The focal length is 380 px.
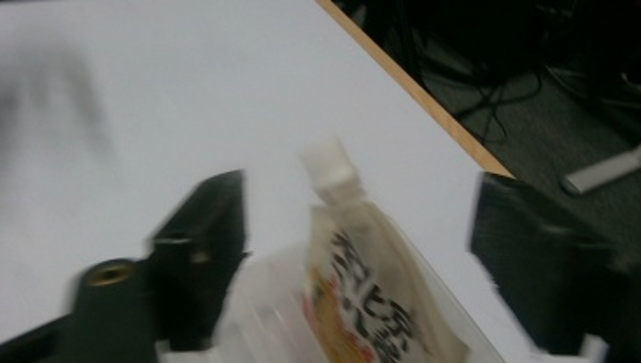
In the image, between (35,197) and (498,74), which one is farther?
(498,74)

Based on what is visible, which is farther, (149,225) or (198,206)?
(149,225)

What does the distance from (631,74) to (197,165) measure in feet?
6.99

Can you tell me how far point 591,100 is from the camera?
1.60m

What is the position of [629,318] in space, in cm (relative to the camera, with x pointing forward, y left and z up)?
(6.0, -5.0, -2.2)

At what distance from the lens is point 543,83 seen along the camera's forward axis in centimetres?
168.8

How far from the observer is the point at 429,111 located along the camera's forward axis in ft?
1.53

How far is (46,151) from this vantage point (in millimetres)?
341

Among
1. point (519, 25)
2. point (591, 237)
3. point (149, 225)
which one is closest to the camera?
point (591, 237)

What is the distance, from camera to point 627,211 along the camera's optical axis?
1259mm

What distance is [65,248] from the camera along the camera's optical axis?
28.5cm

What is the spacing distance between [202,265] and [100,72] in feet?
1.42

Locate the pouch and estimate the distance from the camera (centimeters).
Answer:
[368,307], 15.5 centimeters

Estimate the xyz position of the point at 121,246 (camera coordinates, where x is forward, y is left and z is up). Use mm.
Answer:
(291, 152, -50)

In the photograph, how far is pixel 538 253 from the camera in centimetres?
7.4

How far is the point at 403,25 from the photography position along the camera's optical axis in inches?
59.08

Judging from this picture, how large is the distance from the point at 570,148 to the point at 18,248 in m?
1.65

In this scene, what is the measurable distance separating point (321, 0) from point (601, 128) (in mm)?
1465
